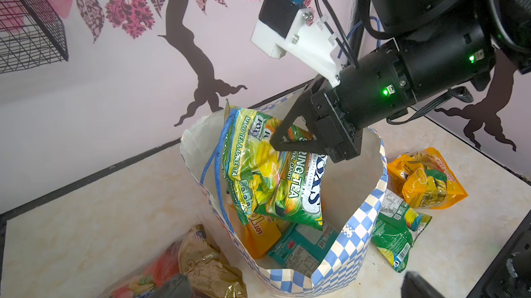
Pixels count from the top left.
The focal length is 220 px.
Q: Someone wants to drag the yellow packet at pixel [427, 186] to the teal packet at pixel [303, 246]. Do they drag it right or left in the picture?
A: left
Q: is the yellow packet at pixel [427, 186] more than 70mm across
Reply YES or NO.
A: YES
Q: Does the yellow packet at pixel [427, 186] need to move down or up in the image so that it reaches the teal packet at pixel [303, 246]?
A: down
